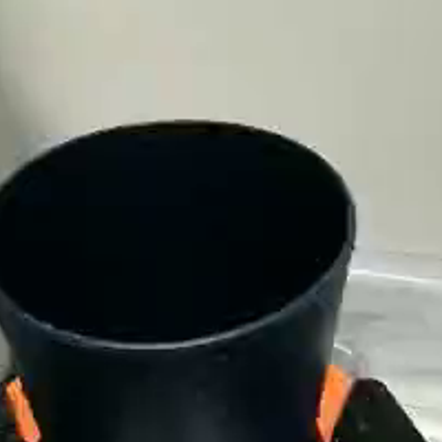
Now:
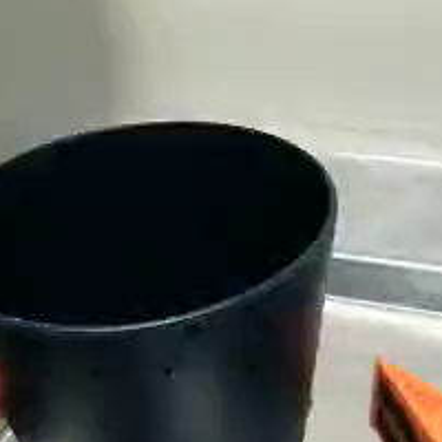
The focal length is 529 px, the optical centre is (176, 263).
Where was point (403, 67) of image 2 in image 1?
hidden
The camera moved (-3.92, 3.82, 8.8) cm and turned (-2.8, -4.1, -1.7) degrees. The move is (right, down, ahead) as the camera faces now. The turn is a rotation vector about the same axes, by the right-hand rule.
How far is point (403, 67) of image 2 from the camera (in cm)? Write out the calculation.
Same point in image 1: hidden, so can't triangulate
Estimated depth ~ 28.7 cm
